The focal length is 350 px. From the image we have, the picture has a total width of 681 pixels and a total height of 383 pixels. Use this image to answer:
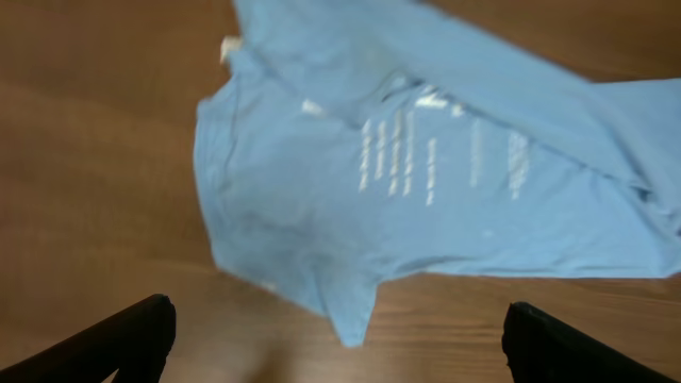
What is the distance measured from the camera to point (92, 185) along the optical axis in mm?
415

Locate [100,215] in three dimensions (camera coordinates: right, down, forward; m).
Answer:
(-0.293, 0.028, 0.416)

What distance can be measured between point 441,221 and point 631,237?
282 millimetres

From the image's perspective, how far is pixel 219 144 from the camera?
431 mm

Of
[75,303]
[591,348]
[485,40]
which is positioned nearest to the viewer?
[591,348]

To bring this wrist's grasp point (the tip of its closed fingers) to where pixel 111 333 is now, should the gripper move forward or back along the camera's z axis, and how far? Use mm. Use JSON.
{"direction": "back", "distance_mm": 25}

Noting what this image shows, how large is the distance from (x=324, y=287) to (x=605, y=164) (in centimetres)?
42.8

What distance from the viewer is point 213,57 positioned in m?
0.431

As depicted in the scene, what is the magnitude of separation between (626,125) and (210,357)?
64.5 cm

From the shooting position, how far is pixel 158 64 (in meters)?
0.424

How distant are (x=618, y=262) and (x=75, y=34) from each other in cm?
77.5

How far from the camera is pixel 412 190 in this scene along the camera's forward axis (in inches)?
17.87

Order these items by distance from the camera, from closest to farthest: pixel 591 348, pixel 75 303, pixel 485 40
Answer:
pixel 591 348
pixel 75 303
pixel 485 40

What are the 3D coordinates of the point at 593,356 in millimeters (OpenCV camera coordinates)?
(47, 31, 64)

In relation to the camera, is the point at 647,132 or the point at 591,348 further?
the point at 647,132

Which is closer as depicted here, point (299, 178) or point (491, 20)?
point (299, 178)

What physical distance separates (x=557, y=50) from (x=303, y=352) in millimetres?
534

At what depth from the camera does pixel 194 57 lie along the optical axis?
1.406ft

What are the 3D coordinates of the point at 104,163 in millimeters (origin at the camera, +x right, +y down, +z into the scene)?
(-289, -36, 417)

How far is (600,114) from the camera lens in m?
0.482

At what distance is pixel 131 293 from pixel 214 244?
115 millimetres

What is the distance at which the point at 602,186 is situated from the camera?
0.480m

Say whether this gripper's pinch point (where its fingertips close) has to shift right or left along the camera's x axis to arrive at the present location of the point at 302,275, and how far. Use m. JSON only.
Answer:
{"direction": "left", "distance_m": 0.049}

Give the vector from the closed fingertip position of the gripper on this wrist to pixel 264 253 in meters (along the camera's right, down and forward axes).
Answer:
(-0.096, 0.043, 0.339)

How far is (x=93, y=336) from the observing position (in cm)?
6.8

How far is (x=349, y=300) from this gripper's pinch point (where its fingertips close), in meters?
0.364
